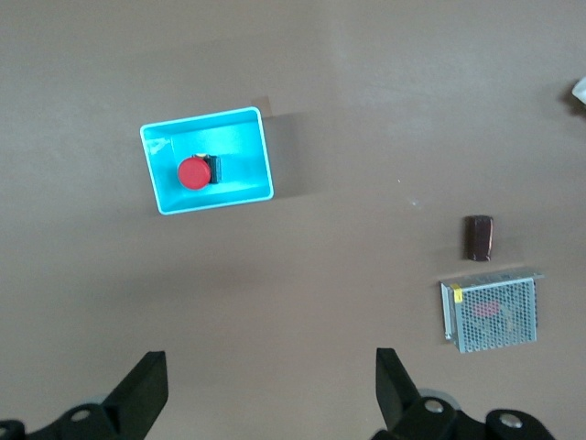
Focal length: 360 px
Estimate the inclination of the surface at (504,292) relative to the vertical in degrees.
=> 87°
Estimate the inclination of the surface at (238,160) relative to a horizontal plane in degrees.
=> 2°
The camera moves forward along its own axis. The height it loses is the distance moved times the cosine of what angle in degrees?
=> 12°
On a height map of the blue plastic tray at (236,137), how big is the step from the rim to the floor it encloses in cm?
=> 6.8 cm
